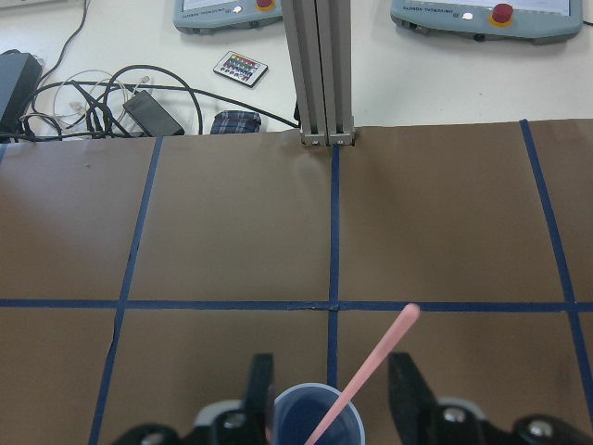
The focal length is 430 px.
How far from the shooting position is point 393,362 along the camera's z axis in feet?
0.48

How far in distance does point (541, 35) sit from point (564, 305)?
44.8cm

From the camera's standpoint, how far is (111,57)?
0.79 m

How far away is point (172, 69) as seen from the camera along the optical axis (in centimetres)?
75.9

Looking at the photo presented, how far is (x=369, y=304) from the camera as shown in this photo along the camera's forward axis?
0.47 metres

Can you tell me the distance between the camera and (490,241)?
0.48 m

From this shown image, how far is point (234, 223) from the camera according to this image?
0.53m

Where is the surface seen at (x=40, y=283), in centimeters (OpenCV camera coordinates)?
(-31.6, 7.4, 52.6)

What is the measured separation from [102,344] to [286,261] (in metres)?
0.23

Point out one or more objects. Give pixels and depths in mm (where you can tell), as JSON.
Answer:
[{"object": "cup", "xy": [315, 419]}, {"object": "chopstick", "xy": [371, 366], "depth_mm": 224}]

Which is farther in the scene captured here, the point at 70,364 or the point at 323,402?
the point at 70,364

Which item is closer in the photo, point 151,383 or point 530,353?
point 530,353

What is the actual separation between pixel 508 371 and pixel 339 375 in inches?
6.47

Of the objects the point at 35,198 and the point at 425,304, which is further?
the point at 35,198

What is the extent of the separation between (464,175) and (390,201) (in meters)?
0.10

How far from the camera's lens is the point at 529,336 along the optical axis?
432 mm

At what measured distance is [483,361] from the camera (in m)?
0.43

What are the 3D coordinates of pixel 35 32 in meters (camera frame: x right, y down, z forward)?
(-0.522, -0.377, 0.850)
